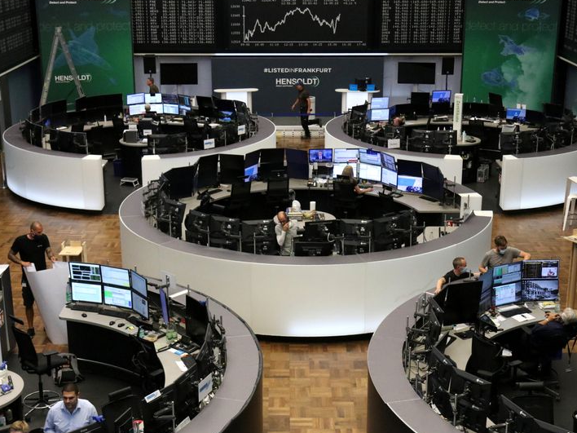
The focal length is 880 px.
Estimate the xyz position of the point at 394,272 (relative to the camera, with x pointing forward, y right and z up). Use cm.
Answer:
(1068, 130, -69)

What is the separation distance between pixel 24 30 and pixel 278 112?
648cm

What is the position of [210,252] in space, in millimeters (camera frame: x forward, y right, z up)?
(10843, -962, -443)

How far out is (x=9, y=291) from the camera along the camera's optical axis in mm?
10572

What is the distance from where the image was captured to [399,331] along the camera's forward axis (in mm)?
8659

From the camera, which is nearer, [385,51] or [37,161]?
[37,161]

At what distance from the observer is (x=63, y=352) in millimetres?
10227

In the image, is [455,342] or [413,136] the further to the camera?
[413,136]

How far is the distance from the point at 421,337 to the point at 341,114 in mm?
13272

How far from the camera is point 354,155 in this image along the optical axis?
14425mm

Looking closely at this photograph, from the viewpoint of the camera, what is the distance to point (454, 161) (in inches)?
596

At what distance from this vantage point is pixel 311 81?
22337 mm

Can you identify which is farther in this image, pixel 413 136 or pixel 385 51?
pixel 385 51

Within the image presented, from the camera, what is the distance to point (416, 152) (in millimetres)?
16079

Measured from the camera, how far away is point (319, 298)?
415 inches

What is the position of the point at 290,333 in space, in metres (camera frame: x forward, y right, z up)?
(10.77, 0.03, -1.44)

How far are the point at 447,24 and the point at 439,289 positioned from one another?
13.8 m

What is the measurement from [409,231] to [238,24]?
472 inches

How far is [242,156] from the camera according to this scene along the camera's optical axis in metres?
14.2

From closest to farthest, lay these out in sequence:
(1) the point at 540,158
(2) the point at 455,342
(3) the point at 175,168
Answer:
(2) the point at 455,342, (3) the point at 175,168, (1) the point at 540,158

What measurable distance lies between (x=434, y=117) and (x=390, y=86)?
11.9 feet

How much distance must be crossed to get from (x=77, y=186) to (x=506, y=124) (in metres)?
9.04

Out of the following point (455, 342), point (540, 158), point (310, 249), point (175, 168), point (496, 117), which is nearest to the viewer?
point (455, 342)
